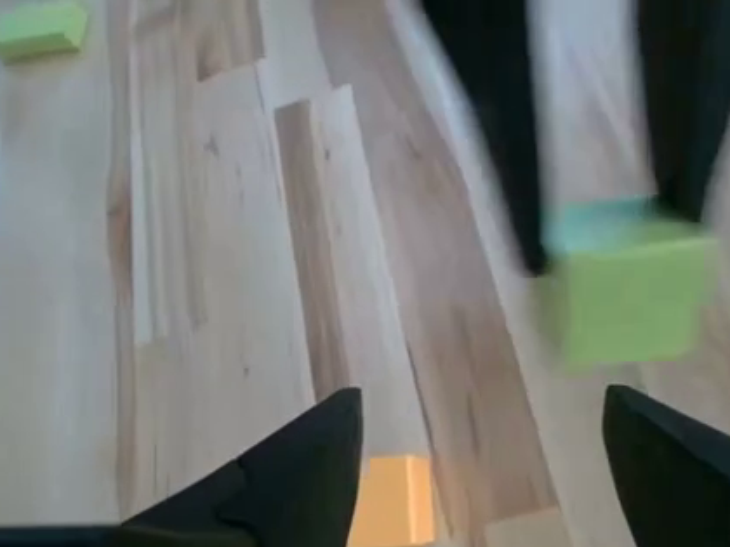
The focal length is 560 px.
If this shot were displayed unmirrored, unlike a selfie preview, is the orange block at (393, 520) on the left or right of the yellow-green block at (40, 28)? right
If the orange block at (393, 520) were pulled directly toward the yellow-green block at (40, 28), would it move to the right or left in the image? left
